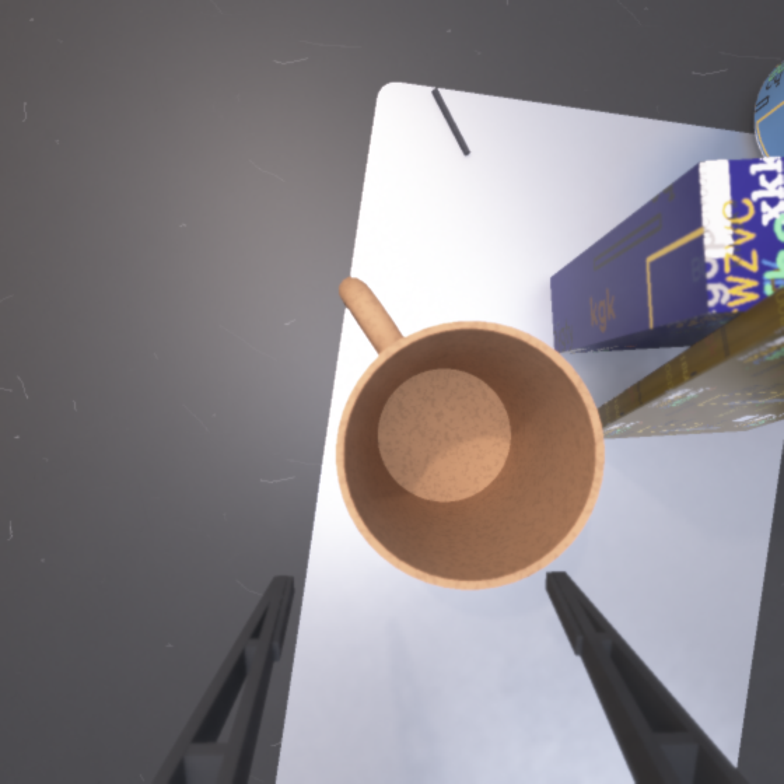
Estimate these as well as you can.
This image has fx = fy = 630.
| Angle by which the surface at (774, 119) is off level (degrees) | 90 |
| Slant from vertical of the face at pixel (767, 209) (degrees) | 90 |
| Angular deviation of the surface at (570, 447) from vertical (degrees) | 4 |
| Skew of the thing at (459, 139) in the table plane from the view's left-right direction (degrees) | 63 |
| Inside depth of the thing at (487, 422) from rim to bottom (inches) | 3.8 |
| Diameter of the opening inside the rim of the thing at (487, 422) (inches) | 2.9 |
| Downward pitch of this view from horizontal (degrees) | 89 |
